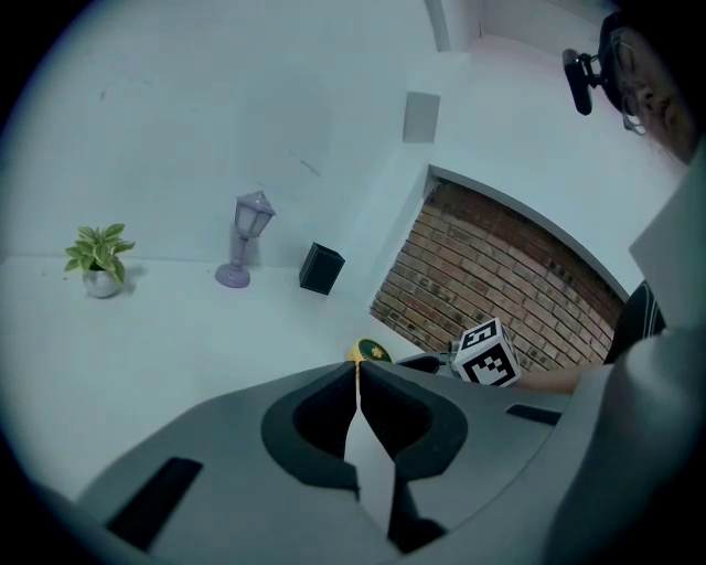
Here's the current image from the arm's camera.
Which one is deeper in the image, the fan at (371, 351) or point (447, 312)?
The more distant is point (447, 312).
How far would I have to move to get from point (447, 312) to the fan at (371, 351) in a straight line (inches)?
Best guess: 25.2 inches.
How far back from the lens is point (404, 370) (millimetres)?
Roughly 92 millimetres.
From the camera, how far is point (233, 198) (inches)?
I'd estimate 11.3 inches.
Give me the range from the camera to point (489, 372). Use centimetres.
I'd estimate 14.9 centimetres.
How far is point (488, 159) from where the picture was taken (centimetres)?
That's 49.8 centimetres.
